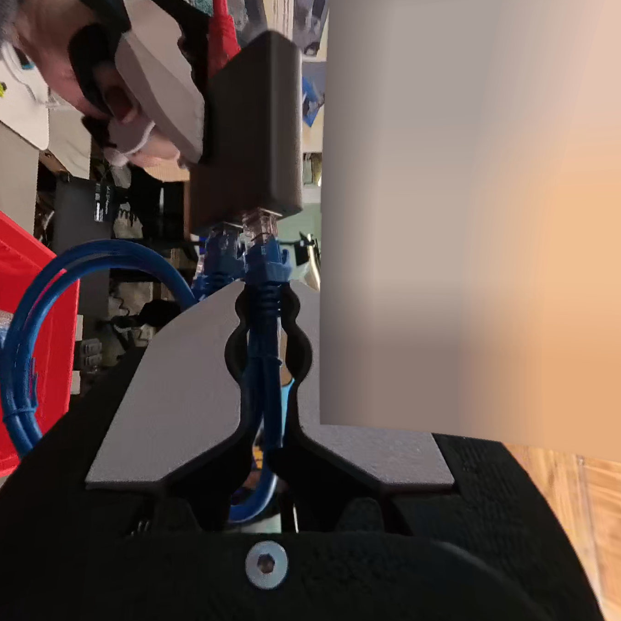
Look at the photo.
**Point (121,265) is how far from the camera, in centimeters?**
14.7 centimeters.

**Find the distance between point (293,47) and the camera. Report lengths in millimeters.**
129 millimeters.

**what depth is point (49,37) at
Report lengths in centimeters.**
Depth: 18.3 centimeters.

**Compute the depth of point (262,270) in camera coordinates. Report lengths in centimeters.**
Its depth is about 11.9 centimeters.

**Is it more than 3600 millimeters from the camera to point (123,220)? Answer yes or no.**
no

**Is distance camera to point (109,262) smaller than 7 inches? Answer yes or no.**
yes

